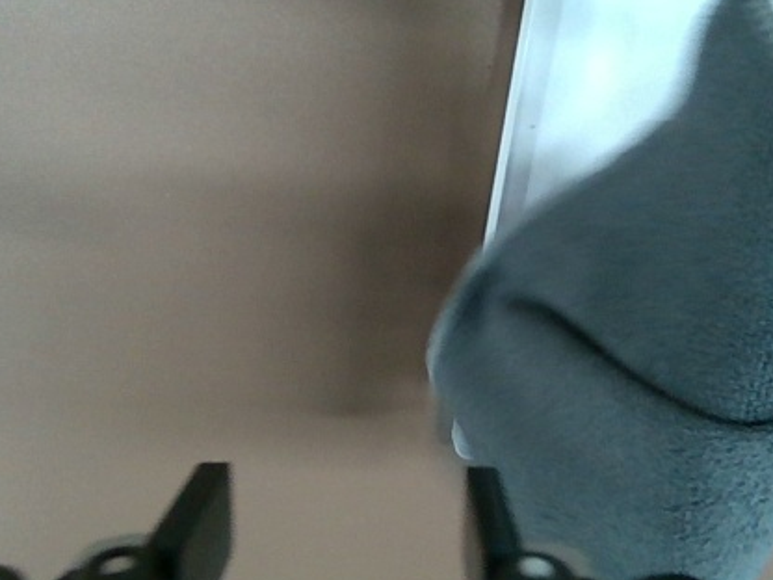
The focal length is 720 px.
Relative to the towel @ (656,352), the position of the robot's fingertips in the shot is lower.
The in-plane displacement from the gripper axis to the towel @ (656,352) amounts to 8.7 cm right and 3.1 cm up.
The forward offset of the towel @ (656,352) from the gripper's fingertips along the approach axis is 4.8 cm.
